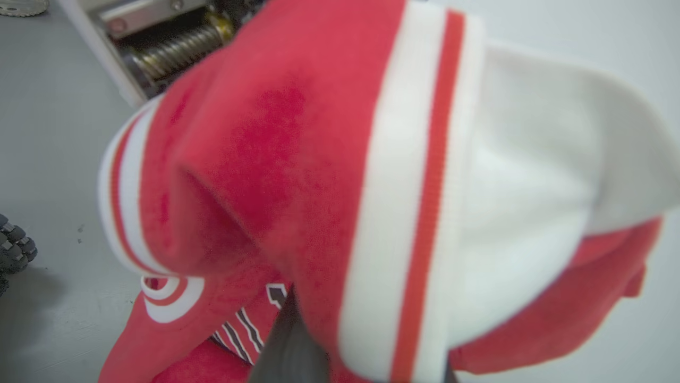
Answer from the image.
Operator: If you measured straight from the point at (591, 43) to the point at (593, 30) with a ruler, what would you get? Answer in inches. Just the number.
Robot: 0.8
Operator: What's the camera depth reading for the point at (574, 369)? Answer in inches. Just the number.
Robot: 14.3
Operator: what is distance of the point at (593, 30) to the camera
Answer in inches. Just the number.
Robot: 13.5
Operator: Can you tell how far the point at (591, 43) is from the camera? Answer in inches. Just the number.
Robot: 13.5
